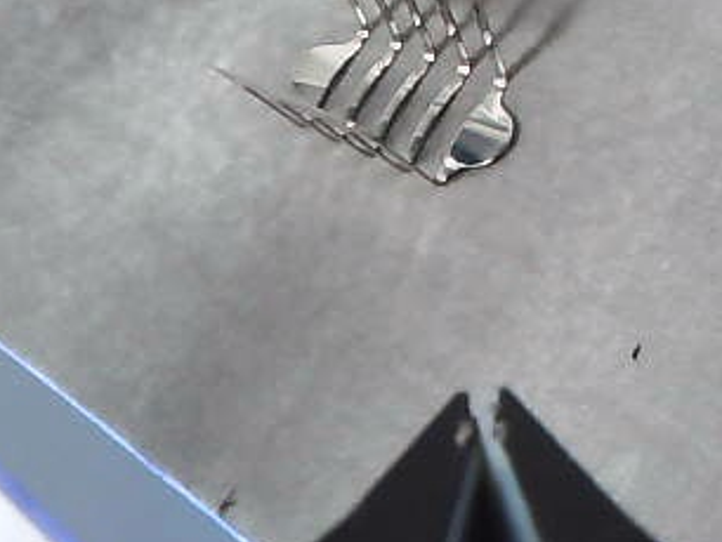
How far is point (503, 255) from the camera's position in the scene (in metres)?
0.398

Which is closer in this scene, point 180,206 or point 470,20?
point 470,20

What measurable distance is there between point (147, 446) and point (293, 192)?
117 mm

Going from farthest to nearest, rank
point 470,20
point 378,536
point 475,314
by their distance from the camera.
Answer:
point 470,20 → point 475,314 → point 378,536

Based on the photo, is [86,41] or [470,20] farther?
[86,41]

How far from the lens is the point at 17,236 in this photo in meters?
0.509

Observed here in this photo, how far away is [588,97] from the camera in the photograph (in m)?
0.408

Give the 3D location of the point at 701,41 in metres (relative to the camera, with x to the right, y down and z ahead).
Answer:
(0.131, -0.089, 0.395)

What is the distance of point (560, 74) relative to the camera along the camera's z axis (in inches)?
16.45

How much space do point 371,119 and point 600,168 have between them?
0.106 meters

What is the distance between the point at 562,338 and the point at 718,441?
0.066 metres

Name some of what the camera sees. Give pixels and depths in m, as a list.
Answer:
- rack (407, 76): 0.450 m

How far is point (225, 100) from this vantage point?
48.9 cm

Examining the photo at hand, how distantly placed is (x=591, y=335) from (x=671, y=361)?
3.0 cm

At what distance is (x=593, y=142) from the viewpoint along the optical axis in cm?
39.9

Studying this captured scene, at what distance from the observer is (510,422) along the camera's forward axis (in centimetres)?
11.9

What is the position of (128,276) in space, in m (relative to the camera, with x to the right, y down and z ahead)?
(-0.099, 0.002, 0.472)

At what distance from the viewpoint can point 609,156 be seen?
15.52 inches
